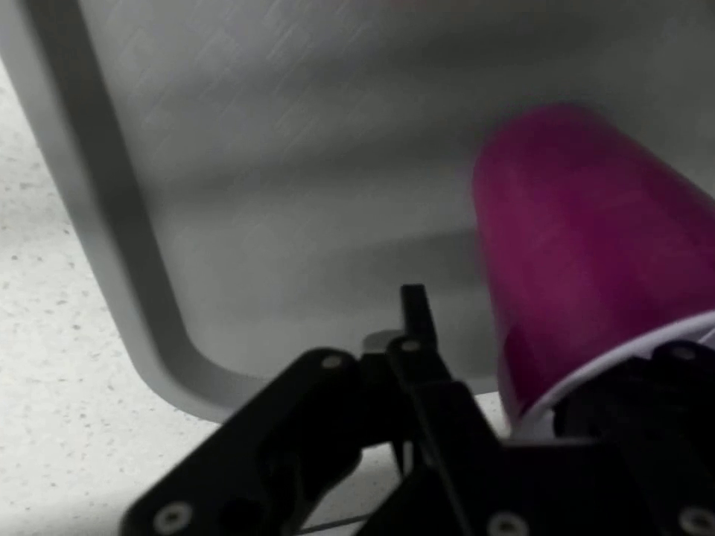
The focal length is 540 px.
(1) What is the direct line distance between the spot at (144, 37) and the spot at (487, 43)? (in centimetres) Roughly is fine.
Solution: I get 11cm.
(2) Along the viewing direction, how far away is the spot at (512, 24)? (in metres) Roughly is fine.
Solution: The spot at (512, 24) sits about 0.18m away.
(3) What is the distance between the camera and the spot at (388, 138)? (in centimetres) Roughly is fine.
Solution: 20cm, roughly.
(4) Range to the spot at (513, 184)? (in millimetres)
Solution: 165mm or so.
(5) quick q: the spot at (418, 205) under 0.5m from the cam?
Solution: yes
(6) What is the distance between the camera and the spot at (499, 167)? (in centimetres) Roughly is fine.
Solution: I'd estimate 18cm.
